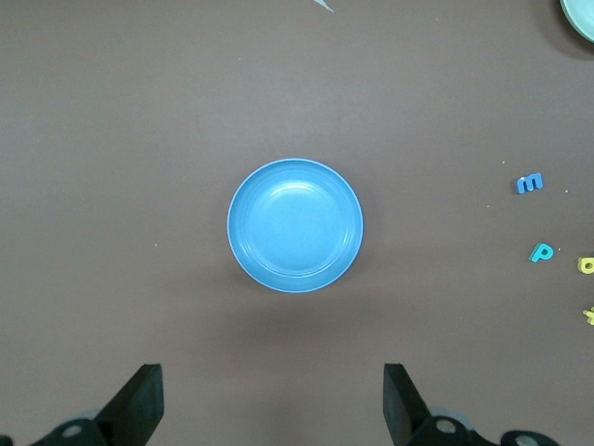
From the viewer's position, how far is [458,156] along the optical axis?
554 mm

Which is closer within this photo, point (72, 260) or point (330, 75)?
point (330, 75)

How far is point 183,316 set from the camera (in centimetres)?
58.8

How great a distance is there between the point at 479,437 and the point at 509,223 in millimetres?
538

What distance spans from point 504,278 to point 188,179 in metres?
0.508

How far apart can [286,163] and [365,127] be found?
127 mm

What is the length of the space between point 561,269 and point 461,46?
1.213 feet

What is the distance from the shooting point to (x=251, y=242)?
22.07 inches

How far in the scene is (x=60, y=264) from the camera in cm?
57.9

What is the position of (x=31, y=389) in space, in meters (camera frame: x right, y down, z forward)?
(-0.436, 0.273, 0.606)

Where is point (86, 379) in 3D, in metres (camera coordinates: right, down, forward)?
(-0.344, 0.256, 0.603)

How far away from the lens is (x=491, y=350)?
0.592 metres

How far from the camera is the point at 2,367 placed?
0.601m

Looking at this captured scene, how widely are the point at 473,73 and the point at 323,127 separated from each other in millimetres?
228

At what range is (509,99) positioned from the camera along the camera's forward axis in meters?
0.543

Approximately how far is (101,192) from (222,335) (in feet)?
0.942

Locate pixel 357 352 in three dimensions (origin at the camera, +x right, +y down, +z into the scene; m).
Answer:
(0.097, 0.207, 0.593)

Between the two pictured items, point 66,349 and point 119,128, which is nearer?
point 119,128

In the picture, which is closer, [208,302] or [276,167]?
[276,167]

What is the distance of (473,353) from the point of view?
593 millimetres

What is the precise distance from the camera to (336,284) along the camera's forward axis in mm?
580
